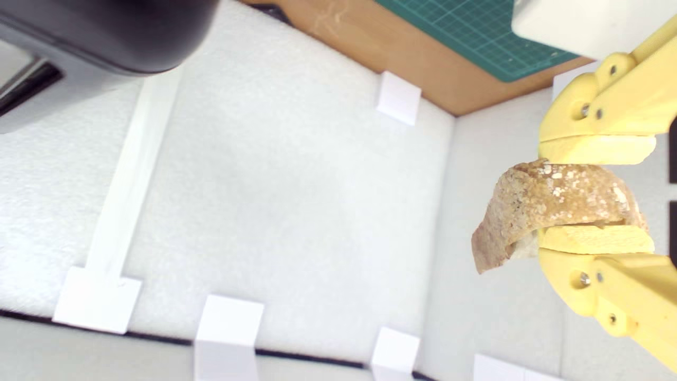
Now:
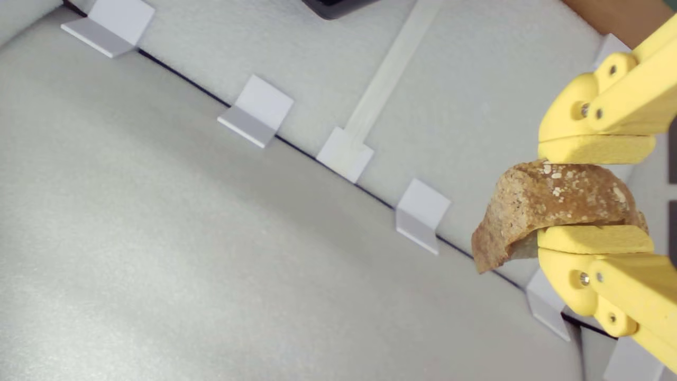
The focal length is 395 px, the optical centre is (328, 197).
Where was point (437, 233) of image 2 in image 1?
[253, 345]
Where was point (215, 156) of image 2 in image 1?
out of view
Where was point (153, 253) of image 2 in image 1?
out of view
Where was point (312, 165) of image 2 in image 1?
[38, 331]
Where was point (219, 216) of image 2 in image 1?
out of view
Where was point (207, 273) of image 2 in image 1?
out of view
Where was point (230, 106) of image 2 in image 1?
out of view
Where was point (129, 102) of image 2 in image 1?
out of view
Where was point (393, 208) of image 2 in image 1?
[187, 339]
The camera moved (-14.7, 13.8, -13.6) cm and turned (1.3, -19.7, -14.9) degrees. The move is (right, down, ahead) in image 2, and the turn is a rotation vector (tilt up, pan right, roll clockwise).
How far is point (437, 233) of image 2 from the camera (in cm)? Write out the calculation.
Match in image 1: (253, 345)
Lens distortion: small
Without the rotation = (253, 345) rotated by (-1.3, 19.7, 14.9) degrees = (352, 345)
Shift in y = 345 − 233 = 112 px
Pixels from centre = 345 − 197 = 148 px
Depth = (focal length × move down − pixels from centre × move ahead) ÷ shift = (395 × 13.8 − 148 × (-13.6)) ÷ 112 = (5451 − (-2012.8)) ÷ 112 = 7463.8 ÷ 112 = 66.6 cm
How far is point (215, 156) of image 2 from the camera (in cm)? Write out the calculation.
Match in image 1: out of view, so can't triangulate
Depth by eye ≈ 53.1 cm
